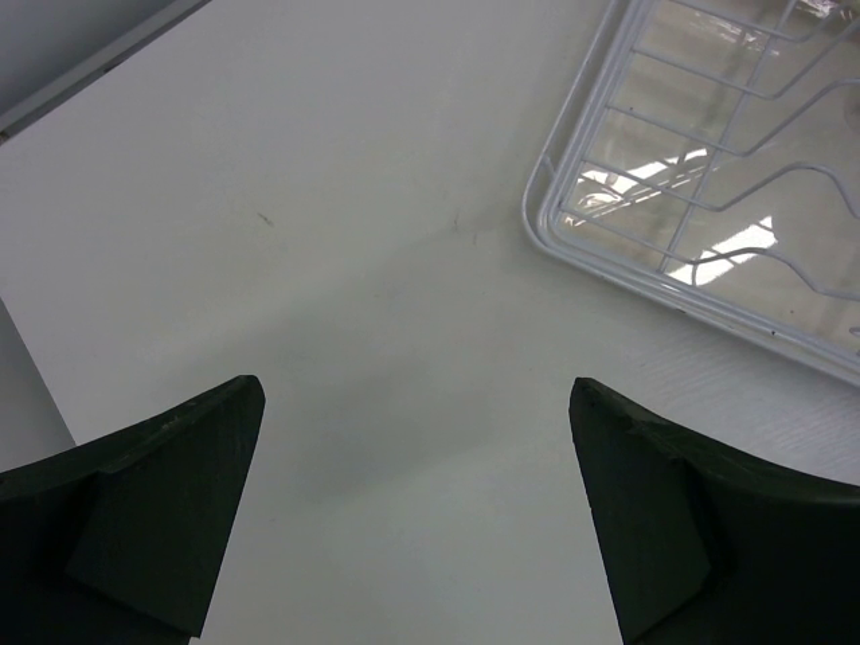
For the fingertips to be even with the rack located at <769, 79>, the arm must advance 21 centimeters.
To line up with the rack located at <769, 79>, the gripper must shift right.
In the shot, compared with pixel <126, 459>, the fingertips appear higher.
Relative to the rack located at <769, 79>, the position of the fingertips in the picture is lower.
